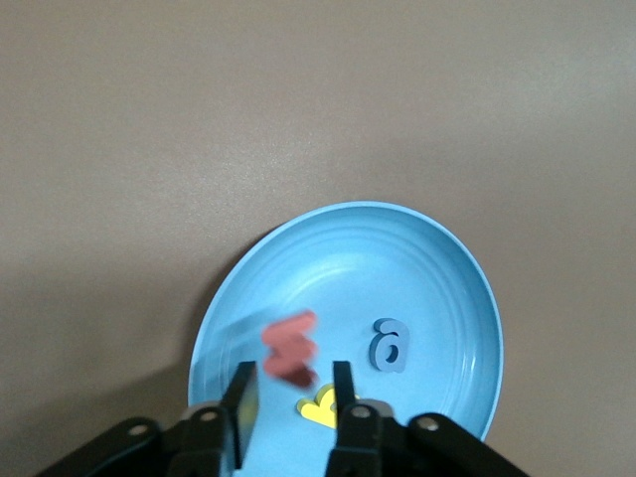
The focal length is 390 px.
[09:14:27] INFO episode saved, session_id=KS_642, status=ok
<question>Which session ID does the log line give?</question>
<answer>KS_642</answer>
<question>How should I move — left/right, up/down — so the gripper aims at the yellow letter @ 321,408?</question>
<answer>1.2 cm right; 4.6 cm down.</answer>
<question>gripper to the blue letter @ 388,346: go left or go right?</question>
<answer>Right.</answer>
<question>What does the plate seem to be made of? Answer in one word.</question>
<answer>Plastic</answer>
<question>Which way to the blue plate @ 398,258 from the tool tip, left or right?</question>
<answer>Right.</answer>
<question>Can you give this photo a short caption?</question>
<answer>Gripper over letters on a plate</answer>
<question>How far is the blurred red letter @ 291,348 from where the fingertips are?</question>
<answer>5.7 cm.</answer>
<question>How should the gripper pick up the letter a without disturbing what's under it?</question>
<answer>Grip it gently by its sides and lift straight up so the plate doesn't slide or tip.</answer>
